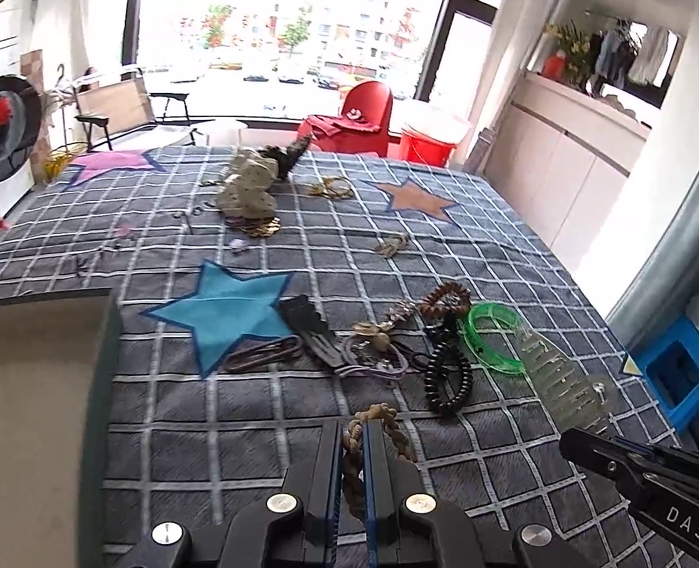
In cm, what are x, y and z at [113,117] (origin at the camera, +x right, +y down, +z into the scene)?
(-104.4, -78.9, 130.3)

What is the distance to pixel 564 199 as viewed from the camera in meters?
1.556

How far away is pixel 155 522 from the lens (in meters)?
0.150

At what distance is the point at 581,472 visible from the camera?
22.2 centimetres

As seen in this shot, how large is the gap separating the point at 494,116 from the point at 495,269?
76.42 inches

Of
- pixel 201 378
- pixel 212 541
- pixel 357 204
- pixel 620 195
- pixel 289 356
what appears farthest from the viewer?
pixel 620 195

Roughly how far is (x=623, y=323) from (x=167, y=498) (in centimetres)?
131.9

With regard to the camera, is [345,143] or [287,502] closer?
[287,502]

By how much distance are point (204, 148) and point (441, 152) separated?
161.1 cm

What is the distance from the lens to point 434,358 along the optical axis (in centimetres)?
26.7

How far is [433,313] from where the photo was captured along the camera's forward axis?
12.41 inches

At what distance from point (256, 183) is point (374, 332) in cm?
22.1

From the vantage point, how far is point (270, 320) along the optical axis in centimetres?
28.6

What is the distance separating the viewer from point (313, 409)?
230mm

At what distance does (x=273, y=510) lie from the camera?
0.230 ft

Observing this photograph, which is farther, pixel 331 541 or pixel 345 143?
pixel 345 143

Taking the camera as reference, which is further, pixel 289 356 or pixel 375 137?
pixel 375 137

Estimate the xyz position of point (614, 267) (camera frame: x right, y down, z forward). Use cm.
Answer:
(99.0, -9.9, 113.6)

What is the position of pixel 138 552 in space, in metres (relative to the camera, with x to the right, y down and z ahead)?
(-0.045, 0.054, 0.052)

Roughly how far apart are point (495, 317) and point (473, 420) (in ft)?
0.440

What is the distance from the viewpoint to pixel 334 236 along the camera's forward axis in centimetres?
40.3

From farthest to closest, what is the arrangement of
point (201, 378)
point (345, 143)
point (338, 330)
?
point (345, 143) → point (338, 330) → point (201, 378)

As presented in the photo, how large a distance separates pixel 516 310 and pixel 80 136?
221.3 centimetres
